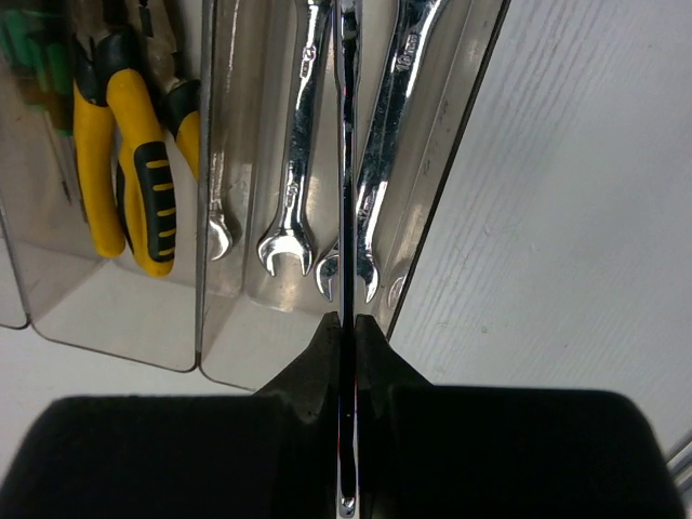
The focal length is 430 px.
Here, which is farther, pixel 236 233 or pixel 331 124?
pixel 236 233

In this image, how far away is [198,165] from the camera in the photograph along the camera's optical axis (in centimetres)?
17.8

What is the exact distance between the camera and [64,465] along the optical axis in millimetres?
32

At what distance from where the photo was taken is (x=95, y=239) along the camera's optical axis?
0.198 meters

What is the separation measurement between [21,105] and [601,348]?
30.8 centimetres

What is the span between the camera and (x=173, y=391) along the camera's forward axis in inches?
11.47

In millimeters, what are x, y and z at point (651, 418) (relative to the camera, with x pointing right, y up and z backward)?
(181, -95, -254)

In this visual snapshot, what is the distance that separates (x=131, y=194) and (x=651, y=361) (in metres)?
0.282

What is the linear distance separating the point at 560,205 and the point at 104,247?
0.214 meters

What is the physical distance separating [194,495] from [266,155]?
7.14 inches

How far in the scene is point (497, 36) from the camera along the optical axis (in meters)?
0.163

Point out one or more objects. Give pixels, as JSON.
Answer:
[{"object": "silver wrench", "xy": [346, 162]}, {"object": "green handle", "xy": [16, 43]}]

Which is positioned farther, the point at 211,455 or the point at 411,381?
the point at 411,381

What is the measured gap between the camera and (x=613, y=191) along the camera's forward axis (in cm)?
18.7

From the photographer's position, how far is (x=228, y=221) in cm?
21.6

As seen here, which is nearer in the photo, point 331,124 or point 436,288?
point 331,124

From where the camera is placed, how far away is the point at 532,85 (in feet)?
0.558

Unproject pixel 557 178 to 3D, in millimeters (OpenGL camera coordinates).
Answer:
(92, 37, -188)
